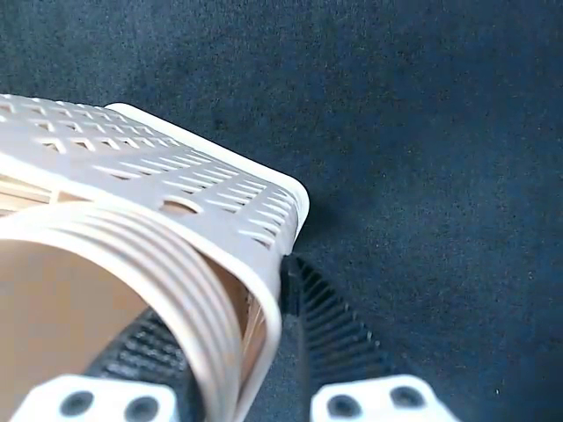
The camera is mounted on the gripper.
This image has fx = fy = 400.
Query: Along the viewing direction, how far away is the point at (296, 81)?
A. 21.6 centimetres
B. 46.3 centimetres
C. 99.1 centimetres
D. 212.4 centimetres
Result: A.
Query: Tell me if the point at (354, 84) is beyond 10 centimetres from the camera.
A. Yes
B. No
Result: A.
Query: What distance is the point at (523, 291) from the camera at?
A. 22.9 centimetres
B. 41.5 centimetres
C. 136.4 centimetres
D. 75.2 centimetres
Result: A.
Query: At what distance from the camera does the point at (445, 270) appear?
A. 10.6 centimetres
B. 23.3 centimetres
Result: B.
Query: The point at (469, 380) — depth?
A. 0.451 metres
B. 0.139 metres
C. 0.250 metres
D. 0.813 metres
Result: C.
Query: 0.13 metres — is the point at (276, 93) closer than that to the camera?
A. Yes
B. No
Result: B.
